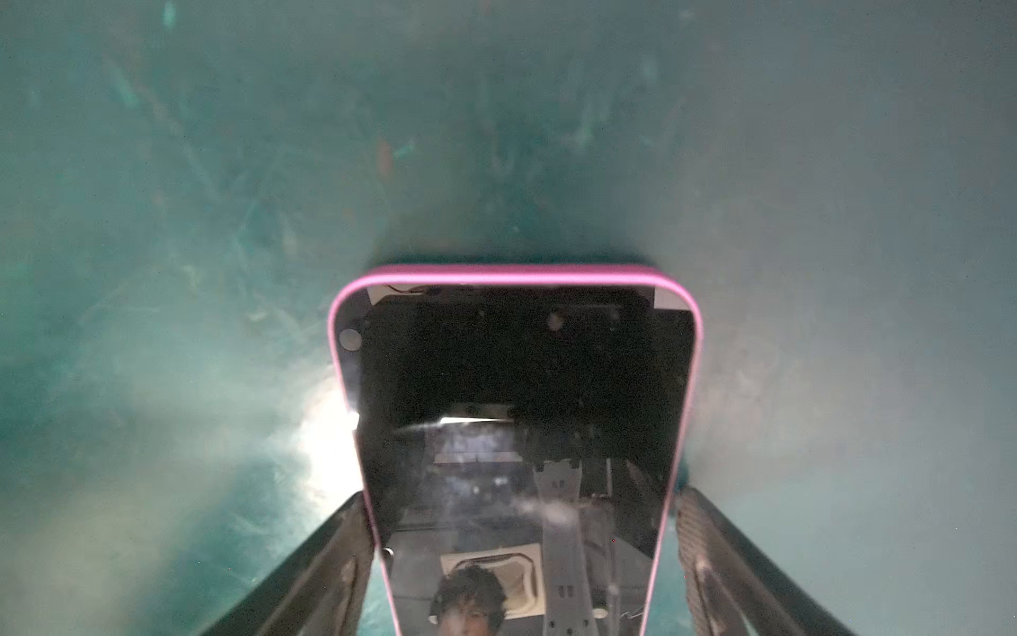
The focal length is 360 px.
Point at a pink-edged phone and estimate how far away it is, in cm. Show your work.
Pixel: (517, 376)
Edges: (357, 450), (679, 450)
Apparent span = 679 - 357 = 322 px
True span ~ 7.3 cm
Depth = focal length * true span / apparent span = 360 * 7.3 / 322 = 8.2 cm
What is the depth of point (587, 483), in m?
0.083
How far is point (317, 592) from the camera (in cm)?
7.5
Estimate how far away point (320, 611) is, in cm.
7.9
